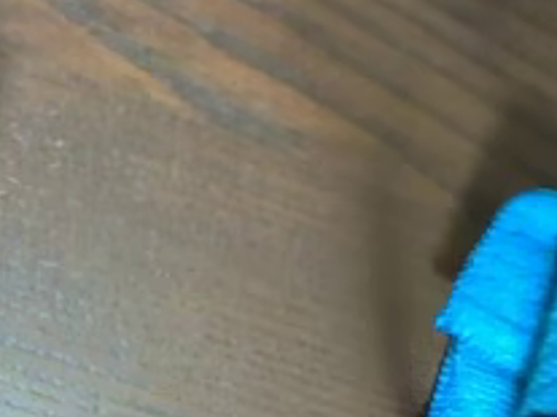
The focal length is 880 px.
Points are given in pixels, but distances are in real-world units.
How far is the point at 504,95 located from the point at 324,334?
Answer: That's roughly 9.6 cm.
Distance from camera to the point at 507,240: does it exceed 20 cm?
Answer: Yes
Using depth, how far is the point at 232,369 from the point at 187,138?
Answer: It's about 6.7 cm.
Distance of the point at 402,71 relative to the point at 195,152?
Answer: About 6.7 cm, straight-line.
